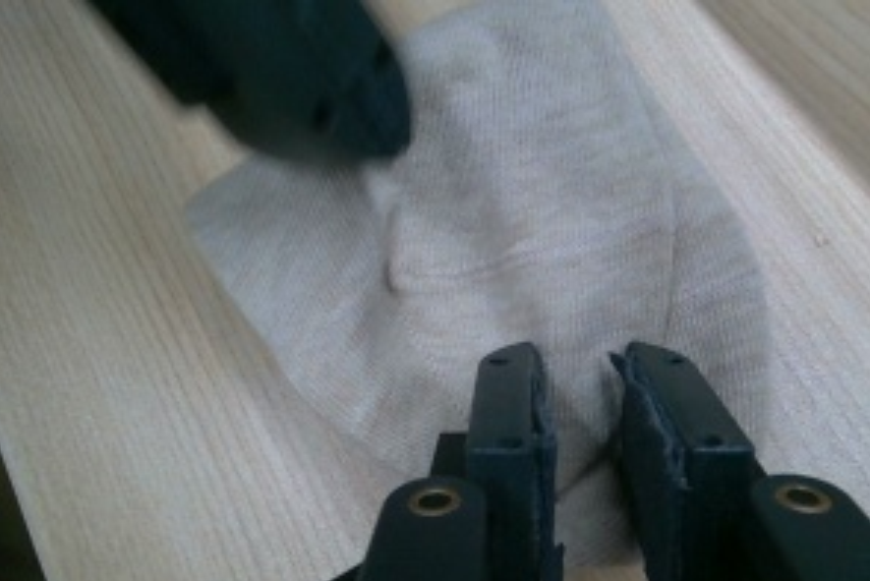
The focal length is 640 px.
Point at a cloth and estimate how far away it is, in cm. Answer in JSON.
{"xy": [544, 231], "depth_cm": 9.1}
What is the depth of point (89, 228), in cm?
13.7
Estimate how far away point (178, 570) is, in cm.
11.5
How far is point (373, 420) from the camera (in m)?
0.093
